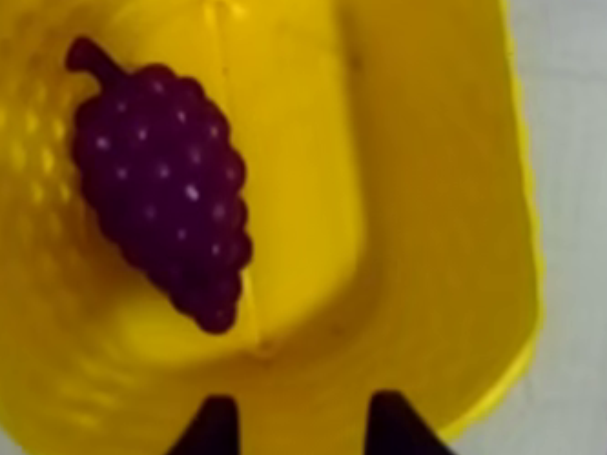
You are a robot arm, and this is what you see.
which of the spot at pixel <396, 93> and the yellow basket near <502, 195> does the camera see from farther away spot at pixel <396, 93>
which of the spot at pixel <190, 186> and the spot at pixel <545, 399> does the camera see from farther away spot at pixel <545, 399>
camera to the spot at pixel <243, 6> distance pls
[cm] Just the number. 33.0
